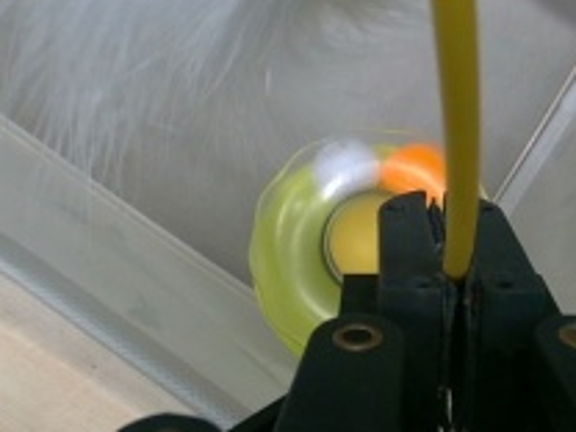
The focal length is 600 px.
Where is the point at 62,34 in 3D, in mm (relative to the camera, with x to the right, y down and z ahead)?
(-114, -93, 327)

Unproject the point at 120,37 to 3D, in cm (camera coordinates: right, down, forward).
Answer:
(-8.5, -9.2, 32.5)

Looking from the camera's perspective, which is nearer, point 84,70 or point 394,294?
point 394,294

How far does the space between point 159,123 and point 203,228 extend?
0.059 m

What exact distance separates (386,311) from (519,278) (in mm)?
19

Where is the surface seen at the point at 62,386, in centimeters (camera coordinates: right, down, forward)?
(-11.3, 8.7, 32.9)

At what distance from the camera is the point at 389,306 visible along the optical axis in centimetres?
8.3

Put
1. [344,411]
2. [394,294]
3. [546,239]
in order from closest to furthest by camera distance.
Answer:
[344,411] → [394,294] → [546,239]

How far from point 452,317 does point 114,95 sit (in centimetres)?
27.5

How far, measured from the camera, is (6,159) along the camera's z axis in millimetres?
325

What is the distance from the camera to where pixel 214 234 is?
1.055 ft

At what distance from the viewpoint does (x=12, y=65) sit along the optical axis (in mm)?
329

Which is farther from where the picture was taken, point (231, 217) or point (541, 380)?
point (231, 217)

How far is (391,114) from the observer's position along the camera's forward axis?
0.316 m

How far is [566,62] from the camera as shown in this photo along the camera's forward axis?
12.16 inches

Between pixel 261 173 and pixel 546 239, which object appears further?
pixel 261 173

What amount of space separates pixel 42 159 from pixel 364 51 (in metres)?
0.174

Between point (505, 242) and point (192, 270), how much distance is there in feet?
0.806

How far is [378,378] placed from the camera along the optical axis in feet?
0.219

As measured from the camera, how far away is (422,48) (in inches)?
12.43

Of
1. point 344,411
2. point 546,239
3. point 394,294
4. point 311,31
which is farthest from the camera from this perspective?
point 311,31

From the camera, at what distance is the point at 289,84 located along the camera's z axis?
0.320 metres

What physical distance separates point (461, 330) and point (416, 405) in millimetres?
12
